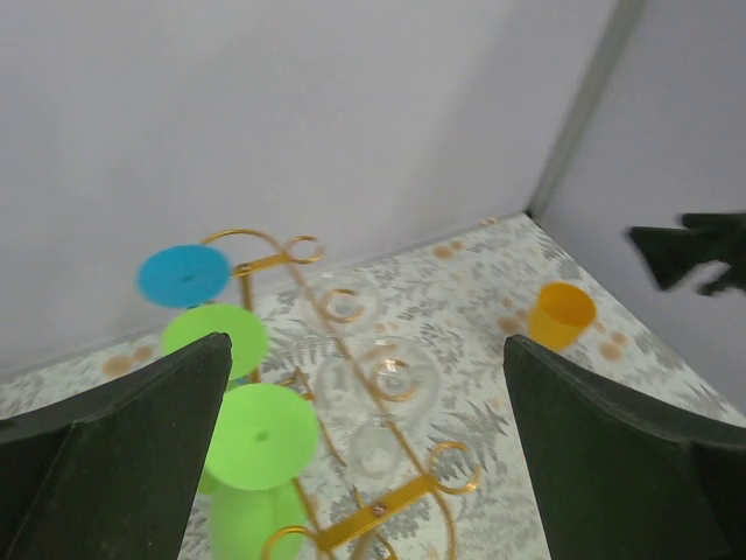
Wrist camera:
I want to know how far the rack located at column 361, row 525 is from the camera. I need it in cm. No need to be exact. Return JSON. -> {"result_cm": 27}
